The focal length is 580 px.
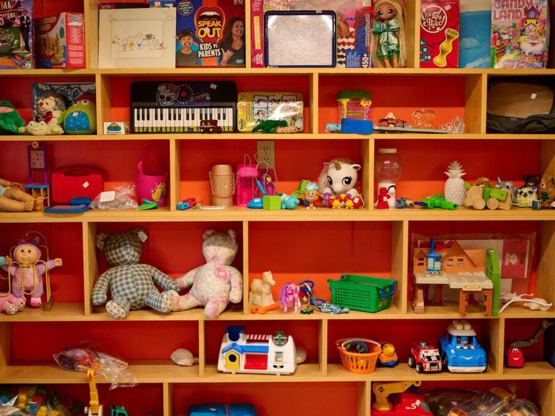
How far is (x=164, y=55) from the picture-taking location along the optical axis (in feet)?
10.5

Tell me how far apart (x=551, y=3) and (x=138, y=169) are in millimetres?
2503

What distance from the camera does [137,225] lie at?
3.43 m

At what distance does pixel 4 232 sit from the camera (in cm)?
340

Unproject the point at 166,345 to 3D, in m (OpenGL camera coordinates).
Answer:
(-0.67, -0.83, -3.50)

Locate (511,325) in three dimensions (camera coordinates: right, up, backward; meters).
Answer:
(1.42, -0.71, -3.55)

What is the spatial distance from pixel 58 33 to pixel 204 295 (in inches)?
65.0

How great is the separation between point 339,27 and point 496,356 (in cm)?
205

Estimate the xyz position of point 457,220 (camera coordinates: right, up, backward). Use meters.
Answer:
(1.04, -0.07, -3.38)

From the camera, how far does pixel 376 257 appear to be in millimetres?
3483

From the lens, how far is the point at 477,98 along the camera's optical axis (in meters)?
3.22

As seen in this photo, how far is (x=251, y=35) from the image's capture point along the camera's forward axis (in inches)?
125

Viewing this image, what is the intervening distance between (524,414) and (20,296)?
2916 mm

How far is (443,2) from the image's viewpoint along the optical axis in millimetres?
3262

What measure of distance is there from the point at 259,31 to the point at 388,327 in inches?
74.6

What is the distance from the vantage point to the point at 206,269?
10.6ft

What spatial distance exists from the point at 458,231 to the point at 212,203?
147 centimetres

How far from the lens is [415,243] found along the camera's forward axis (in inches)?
134
